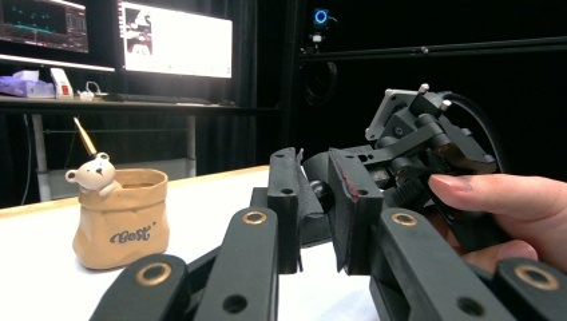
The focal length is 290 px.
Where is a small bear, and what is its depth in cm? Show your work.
Pixel: (92, 177)
Edge pixels: (85, 163), (103, 197)
Size in pixels = sqrt((103 - 85)^2 + (197 - 163)^2) = 38 px
Physical size ≈ 3.2 cm
Distance from the camera = focal length * physical size / size in pixels = 290 * 3.2 / 38 = 24.4 cm
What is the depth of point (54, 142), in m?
1.483
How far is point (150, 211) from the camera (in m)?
0.274
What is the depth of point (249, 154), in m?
2.576
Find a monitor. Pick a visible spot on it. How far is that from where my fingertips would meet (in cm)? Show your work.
Where the fingertips would meet: pixel (308, 180), depth ≈ 11.4 cm
Monitor: pixel (175, 42), depth ≈ 170.3 cm
Forward = object depth - fingertip depth = 170.3 - 11.4 = 158.9 cm
Right of the fingertips ≈ -64.8 cm
Down from the fingertips ≈ -70.8 cm
Straight-line distance = sqrt(forward^2 + right^2 + down^2) = sqrt(158.9^2 + (-64.8)^2 + (-70.8)^2) = 185.6 cm
